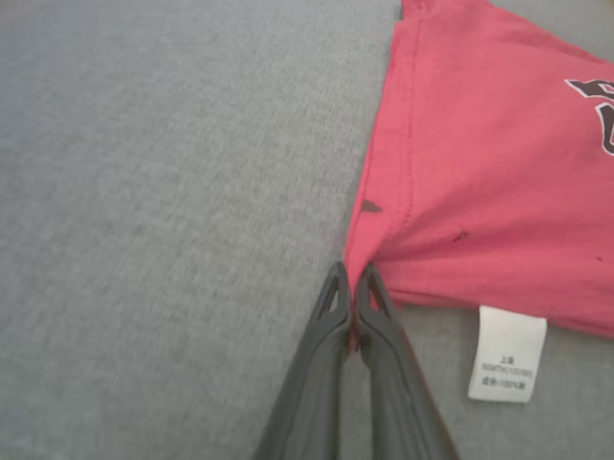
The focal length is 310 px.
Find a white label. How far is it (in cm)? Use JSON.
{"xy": [513, 331], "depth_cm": 11.0}
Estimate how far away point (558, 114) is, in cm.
18.6
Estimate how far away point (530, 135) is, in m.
0.17
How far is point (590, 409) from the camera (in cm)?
11.2
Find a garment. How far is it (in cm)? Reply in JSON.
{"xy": [559, 205], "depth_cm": 15.0}
